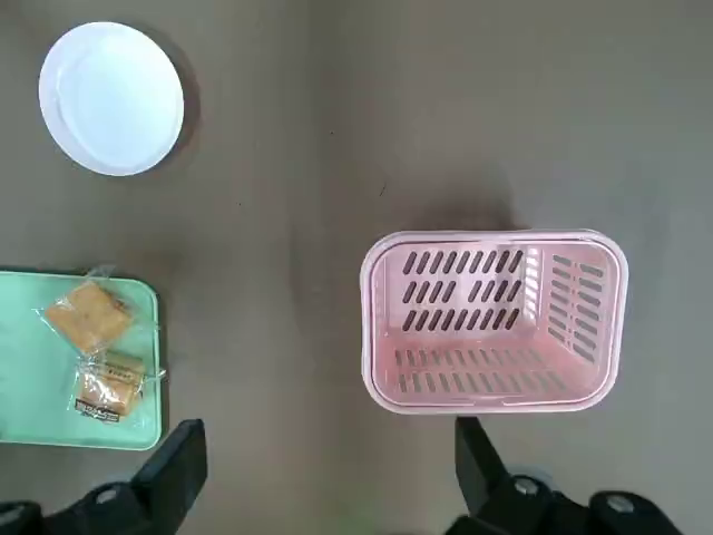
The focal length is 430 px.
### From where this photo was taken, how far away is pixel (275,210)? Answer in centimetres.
58.4 centimetres

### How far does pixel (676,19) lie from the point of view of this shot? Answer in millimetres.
526 millimetres

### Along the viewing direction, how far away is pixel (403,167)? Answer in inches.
22.4 inches

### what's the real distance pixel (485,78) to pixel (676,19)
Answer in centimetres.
23.8 centimetres

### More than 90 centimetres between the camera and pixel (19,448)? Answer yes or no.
No

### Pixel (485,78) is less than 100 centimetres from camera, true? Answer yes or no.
Yes

